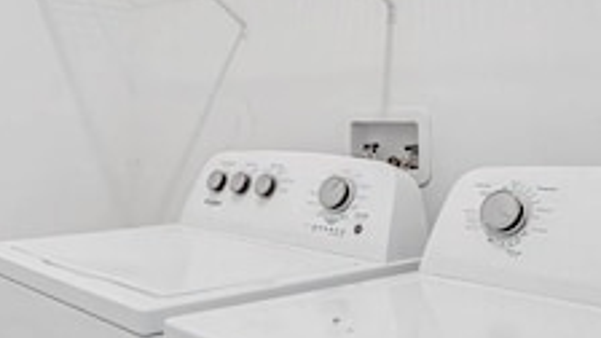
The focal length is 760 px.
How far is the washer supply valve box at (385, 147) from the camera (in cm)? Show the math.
Opposite edges: (349, 148), (431, 148)
True size ≈ 17.1 cm
Apparent size = 431 - 349 = 82 px
Distance from the camera = focal length × true size / apparent size = 760 × 17.1 / 82 = 158.5 cm
